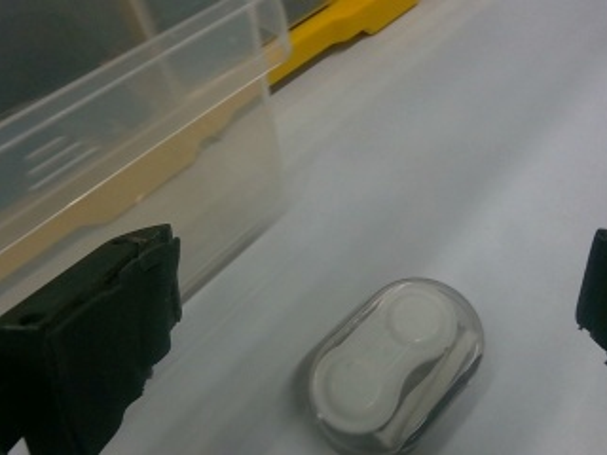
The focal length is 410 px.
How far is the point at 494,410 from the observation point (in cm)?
13.4

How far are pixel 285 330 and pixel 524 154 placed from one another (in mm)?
141

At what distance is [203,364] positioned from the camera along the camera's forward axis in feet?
0.506

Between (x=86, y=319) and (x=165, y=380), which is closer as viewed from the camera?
(x=86, y=319)

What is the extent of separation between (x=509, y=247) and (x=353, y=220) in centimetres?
6.7

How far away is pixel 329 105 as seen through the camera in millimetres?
224

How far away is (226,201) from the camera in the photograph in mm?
194

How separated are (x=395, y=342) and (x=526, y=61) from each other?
0.193 m

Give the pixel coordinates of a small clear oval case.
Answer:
(397,364)

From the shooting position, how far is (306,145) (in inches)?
8.24

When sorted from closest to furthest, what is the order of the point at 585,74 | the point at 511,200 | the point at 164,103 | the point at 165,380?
the point at 164,103
the point at 165,380
the point at 511,200
the point at 585,74

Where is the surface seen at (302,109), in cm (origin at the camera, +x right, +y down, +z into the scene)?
(0.0, -6.4, 22.4)

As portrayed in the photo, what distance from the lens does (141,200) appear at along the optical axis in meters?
0.194

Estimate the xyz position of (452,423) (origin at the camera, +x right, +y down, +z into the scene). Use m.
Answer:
(0.050, 0.066, 0.133)

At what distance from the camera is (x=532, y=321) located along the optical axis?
148 millimetres

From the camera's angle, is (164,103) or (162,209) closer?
(164,103)

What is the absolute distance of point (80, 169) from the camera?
0.083 meters
